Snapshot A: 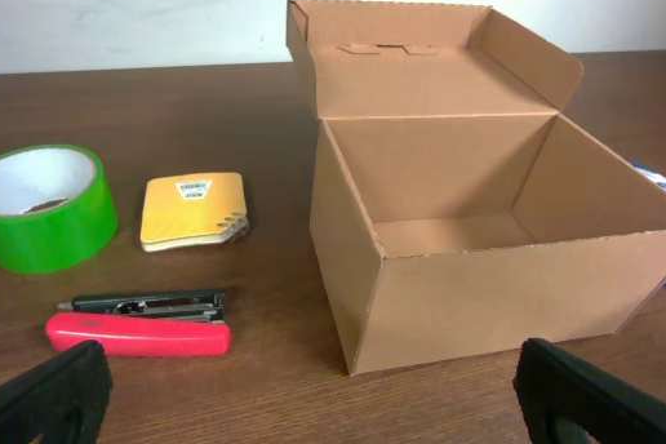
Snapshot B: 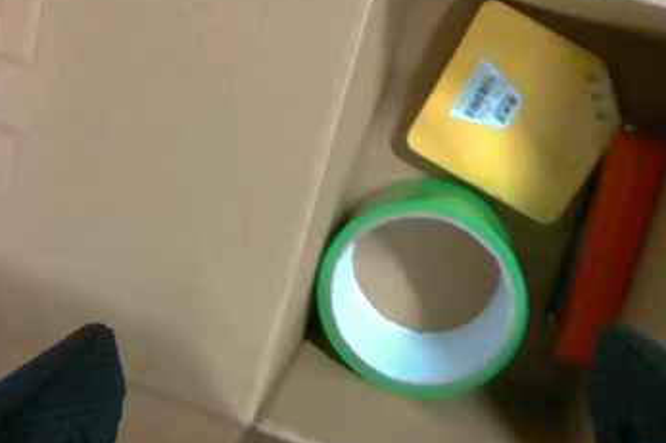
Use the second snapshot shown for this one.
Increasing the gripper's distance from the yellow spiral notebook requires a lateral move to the left.
